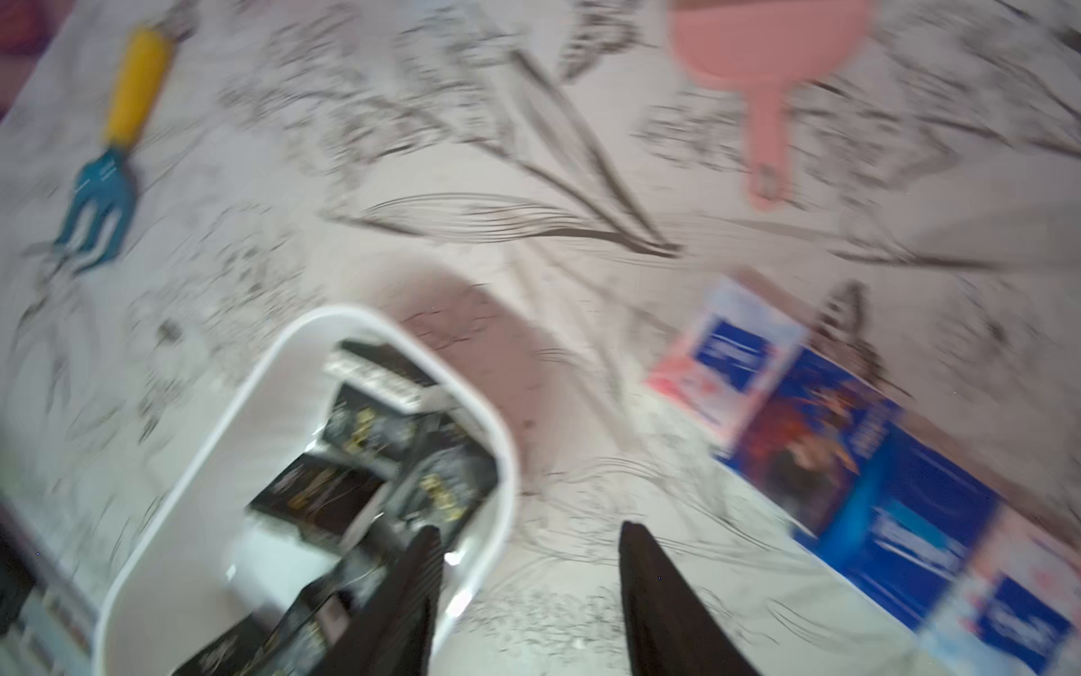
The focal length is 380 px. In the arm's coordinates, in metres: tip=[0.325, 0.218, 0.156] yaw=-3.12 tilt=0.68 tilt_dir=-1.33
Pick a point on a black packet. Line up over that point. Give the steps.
Black packet: pixel (321, 496)
Where the gripper would land: (574, 467)
Offset right in the picture ≈ -0.148 m
Offset up in the picture ≈ -0.016 m
Picture right, in the arm's axes = (cos(yaw), sin(yaw)) = (cos(-3.12), sin(-3.12)) = (-1.000, -0.022)
Picture up, in the arm's axes = (-sin(yaw), cos(yaw)) = (0.022, -1.000)
Move = offset right * picture right + offset up * picture up = -0.148 * (-1.000, -0.022) + (-0.016) * (0.022, -1.000) = (0.148, 0.019) m
Goal = tip + move = (0.325, 0.218) + (0.148, 0.019) = (0.473, 0.237) m
Length of the move = sqrt(0.148^2 + 0.019^2) = 0.149 m
Lined up to begin with (within 0.02 m)? 0.149 >= 0.02, so no
